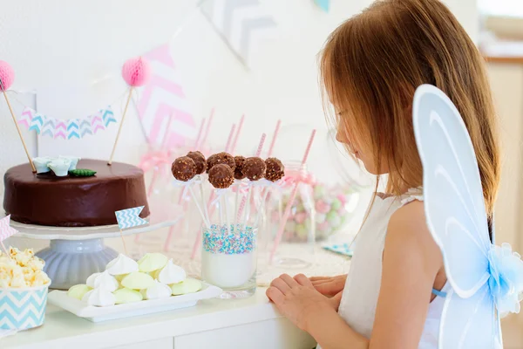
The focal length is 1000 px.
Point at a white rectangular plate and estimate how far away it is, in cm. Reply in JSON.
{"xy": [129, 306], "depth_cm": 129.7}
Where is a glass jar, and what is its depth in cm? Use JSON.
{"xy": [230, 259], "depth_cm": 141.9}
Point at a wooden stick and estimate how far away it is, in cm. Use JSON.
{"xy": [120, 126], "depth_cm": 155.2}
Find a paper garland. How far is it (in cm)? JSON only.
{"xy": [66, 124], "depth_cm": 149.8}
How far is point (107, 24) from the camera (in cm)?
169.4
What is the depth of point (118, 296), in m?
1.30
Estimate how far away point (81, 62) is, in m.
1.67
